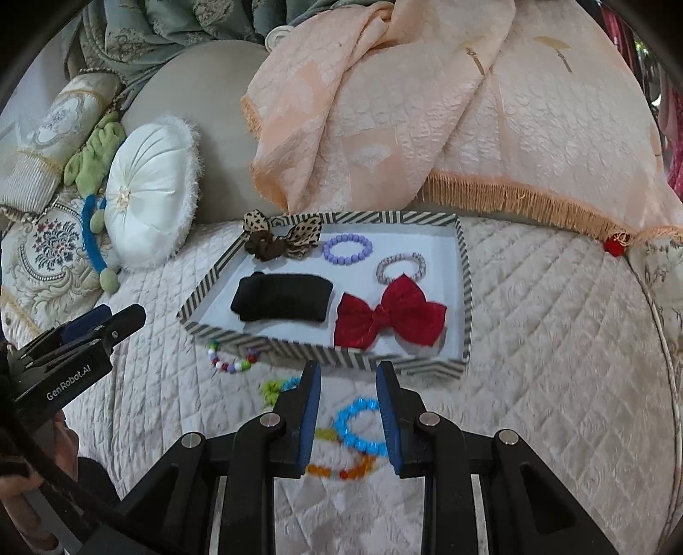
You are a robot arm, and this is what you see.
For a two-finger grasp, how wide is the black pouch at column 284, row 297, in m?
Something like 0.052 m.
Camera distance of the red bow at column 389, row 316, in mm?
Roughly 249 mm from the viewpoint.
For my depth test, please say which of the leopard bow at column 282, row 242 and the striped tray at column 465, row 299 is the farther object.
The leopard bow.
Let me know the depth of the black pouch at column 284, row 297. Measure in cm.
It's 27.9 cm away.
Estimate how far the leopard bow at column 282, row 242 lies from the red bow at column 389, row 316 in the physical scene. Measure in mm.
The distance is about 205 mm.
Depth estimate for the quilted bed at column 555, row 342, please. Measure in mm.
Close to 208 mm.
